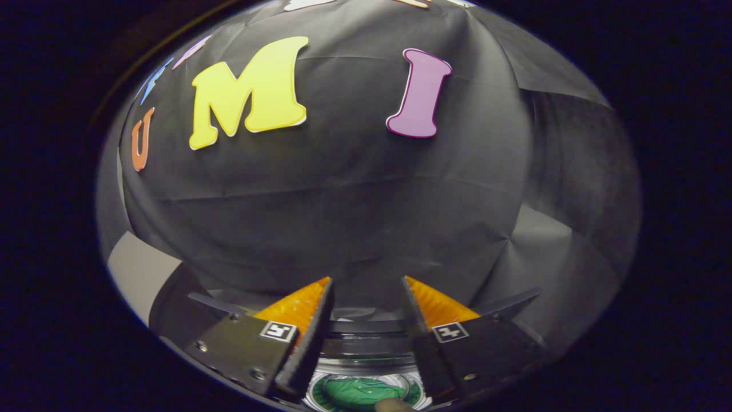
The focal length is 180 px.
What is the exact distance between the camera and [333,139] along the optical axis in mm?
390

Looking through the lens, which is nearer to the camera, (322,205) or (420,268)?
(322,205)

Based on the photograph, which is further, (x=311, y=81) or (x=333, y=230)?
(x=333, y=230)

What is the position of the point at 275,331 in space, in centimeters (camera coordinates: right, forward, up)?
(-4.4, 5.7, -6.5)

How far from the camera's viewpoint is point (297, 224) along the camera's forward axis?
1.606 feet

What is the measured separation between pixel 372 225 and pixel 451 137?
1.158 ft

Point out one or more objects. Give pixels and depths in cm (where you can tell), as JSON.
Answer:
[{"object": "crumpled green garment", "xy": [357, 391]}, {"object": "creased black cloth booth wall", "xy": [343, 201], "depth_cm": 47.6}, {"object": "pale grey wall panel", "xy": [137, 275]}, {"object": "washing machine", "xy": [366, 343]}]

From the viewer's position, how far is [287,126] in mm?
352

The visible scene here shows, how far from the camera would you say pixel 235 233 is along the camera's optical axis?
465 mm

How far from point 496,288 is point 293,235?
27.44 inches

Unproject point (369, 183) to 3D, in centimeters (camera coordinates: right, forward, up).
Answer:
(-0.5, 46.1, 7.2)

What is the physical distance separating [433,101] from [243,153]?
0.495 meters

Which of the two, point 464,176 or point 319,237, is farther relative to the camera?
point 319,237

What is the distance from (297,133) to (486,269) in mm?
738

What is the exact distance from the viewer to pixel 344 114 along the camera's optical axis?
36.2 centimetres

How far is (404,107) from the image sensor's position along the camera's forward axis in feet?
1.204

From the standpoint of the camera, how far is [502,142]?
1.259ft

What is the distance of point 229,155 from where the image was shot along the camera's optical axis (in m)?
0.352
